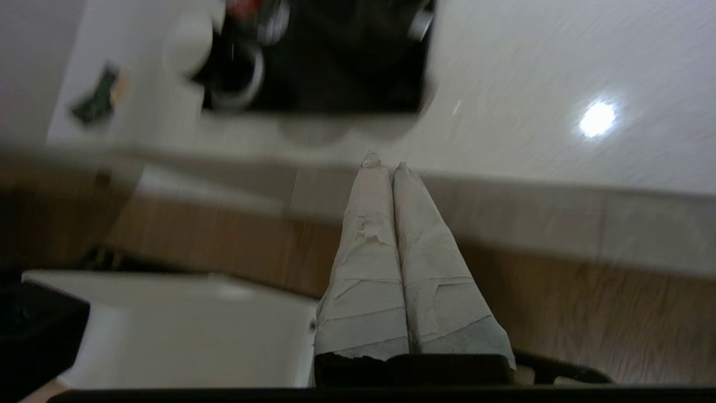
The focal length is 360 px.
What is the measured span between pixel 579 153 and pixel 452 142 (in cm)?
12.4

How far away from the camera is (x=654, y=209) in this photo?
322mm

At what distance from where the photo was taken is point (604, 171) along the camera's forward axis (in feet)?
1.097

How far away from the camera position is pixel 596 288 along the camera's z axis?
35.97 inches

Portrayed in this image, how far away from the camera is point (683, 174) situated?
0.310m

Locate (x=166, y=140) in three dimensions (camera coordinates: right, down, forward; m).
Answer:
(-0.316, -0.108, 0.587)

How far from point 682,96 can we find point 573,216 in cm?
13.8

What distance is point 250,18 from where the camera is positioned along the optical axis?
0.505m

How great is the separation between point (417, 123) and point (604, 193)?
20.4 centimetres

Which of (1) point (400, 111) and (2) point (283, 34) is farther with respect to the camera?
(2) point (283, 34)

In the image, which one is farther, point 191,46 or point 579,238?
point 191,46

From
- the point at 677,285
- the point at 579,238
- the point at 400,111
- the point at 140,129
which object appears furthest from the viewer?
the point at 677,285

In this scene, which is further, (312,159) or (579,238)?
(312,159)

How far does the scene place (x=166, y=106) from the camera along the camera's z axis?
605 millimetres

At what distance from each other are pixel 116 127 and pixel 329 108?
0.447 m

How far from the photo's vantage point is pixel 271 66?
1.701 feet

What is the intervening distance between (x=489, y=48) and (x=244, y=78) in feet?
1.063

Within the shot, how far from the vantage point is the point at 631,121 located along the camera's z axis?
33.1cm

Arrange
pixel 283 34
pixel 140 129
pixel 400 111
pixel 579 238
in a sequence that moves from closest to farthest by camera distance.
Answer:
pixel 579 238, pixel 400 111, pixel 283 34, pixel 140 129

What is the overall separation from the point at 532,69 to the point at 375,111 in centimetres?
18.0

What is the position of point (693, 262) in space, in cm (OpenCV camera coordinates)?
(28.8, 4.8, 31.0)

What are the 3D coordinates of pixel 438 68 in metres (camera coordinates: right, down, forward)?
(0.092, -0.162, 0.421)

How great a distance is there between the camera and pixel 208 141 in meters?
0.548
